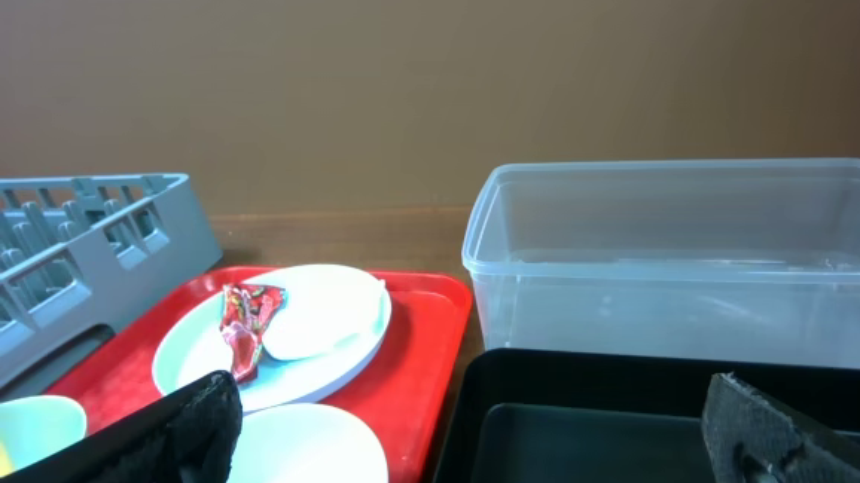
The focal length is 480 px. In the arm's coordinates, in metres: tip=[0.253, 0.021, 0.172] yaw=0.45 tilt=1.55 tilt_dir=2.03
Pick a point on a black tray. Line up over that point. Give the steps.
Black tray: at (670, 399)
Where the gripper would land: below the image
Offset right in the image: about 0.110 m
Offset up in the image: about 0.154 m
Image right, in the arm's axes = (cos(yaw), sin(yaw)) = (cos(0.45), sin(0.45)) = (0.900, 0.435)
Image up, in the arm's axes = (-sin(yaw), cos(yaw)) = (-0.435, 0.900)
Move = offset right * image right + offset up * image up = 0.110 * (0.900, 0.435) + 0.154 * (-0.435, 0.900) = (0.032, 0.186) m
Target = tip + move = (0.253, 0.021) + (0.032, 0.186) = (0.285, 0.207) m
Distance to move = sqrt(0.032^2 + 0.186^2) = 0.189 m
Lined up before the move (within 0.02 m)? 0.189 >= 0.02, so no
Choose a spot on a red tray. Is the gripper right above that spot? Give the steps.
Red tray: at (432, 339)
Where the gripper would land: below the image
Offset right in the image: about -0.049 m
Offset up in the image: about 0.243 m
Image right, in the arm's axes = (cos(yaw), sin(yaw)) = (cos(0.45), sin(0.45)) = (0.900, 0.435)
Image up, in the arm's axes = (-sin(yaw), cos(yaw)) = (-0.435, 0.900)
Move = offset right * image right + offset up * image up = -0.049 * (0.900, 0.435) + 0.243 * (-0.435, 0.900) = (-0.150, 0.197) m
Target = tip + move = (0.253, 0.021) + (-0.150, 0.197) = (0.103, 0.218) m
Distance to move = sqrt((-0.150)^2 + 0.197^2) = 0.248 m
Lined up (within 0.02 m)? 0.248 >= 0.02, so no
